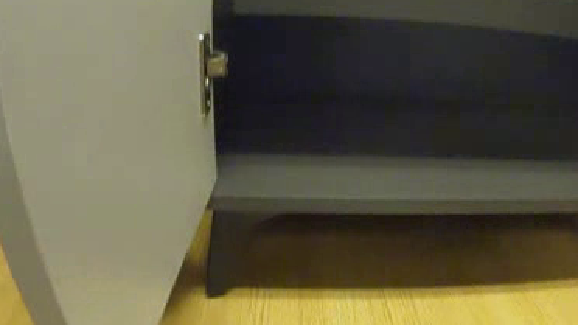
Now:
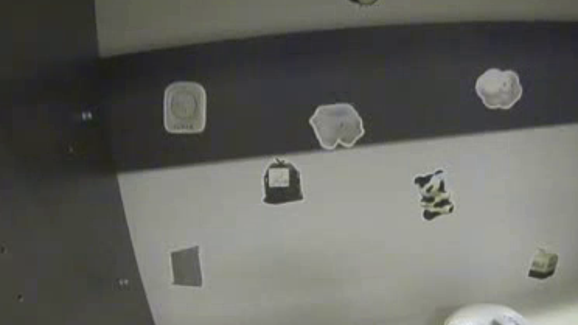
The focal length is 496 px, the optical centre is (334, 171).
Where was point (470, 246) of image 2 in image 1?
hidden
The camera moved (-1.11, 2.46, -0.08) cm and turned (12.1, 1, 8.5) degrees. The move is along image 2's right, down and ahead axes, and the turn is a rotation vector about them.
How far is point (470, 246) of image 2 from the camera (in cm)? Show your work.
Same point in image 1: hidden, so can't triangulate
Estimated depth ≈ 50.1 cm
